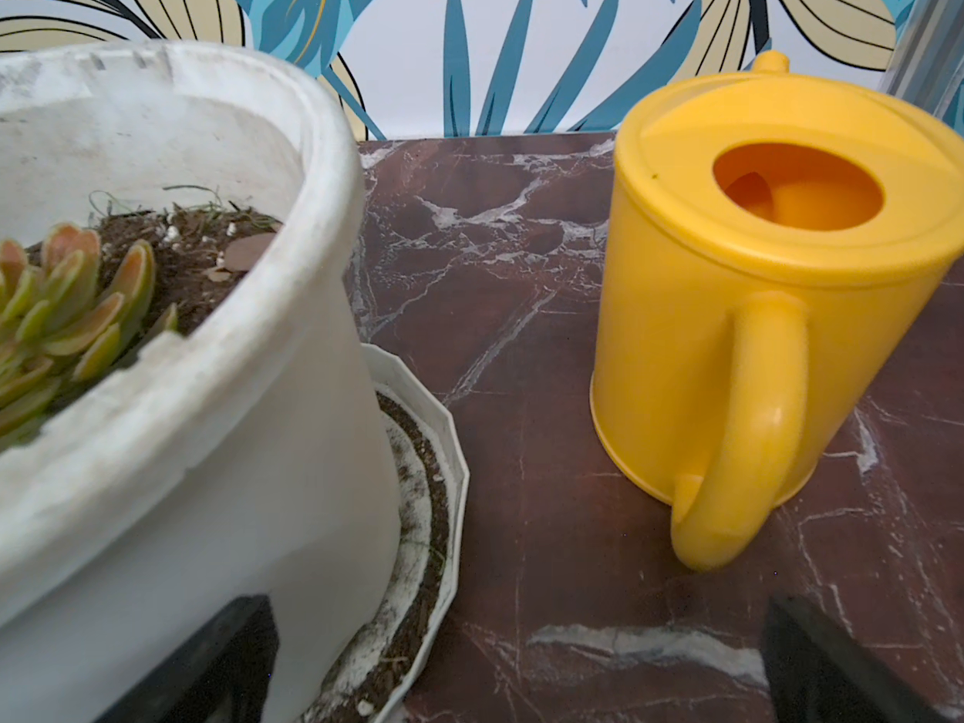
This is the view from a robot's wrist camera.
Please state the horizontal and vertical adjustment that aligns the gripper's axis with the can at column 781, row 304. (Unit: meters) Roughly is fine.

0.06 meters to the right and 0.04 meters up

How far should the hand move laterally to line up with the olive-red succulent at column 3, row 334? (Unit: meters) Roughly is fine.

0.11 meters to the left

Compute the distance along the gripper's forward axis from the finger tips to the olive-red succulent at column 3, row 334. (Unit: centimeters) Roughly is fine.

around 4 centimeters

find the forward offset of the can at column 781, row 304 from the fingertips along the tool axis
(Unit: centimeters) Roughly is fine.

around 5 centimeters

